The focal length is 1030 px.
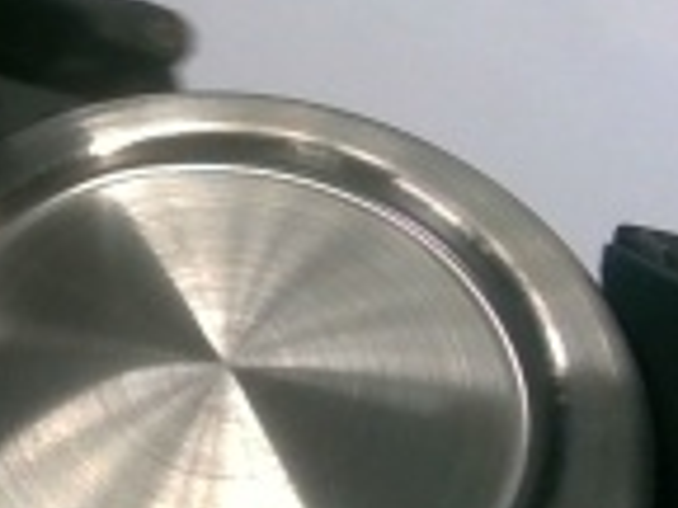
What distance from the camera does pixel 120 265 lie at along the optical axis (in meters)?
0.088

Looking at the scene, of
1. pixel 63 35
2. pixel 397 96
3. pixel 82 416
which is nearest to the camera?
pixel 82 416

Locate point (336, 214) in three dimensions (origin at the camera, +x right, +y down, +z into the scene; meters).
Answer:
(-0.001, -0.004, 0.095)

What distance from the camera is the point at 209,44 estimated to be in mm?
385

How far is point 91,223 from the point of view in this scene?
0.292ft

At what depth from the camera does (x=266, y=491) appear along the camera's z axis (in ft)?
0.259

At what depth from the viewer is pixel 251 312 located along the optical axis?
88 mm

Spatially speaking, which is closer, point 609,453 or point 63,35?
point 609,453

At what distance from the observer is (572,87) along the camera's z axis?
38.5 centimetres

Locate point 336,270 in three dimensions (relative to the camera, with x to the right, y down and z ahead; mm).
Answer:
(-1, 1, 92)

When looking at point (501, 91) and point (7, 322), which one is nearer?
point (7, 322)

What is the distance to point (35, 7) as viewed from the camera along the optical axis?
0.465ft

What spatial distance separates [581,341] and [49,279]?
0.045 metres

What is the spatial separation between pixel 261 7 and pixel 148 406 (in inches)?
13.47

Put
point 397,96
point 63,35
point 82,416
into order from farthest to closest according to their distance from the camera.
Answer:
1. point 397,96
2. point 63,35
3. point 82,416

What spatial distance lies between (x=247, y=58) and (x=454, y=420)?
0.312 meters

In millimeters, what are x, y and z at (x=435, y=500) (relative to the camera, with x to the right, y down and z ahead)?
(7, 19, 81)

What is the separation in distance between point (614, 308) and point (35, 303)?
52 millimetres

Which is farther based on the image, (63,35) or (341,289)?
(63,35)

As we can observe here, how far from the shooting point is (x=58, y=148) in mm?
92

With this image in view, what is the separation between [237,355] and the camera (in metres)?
0.085

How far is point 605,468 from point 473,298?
0.017m
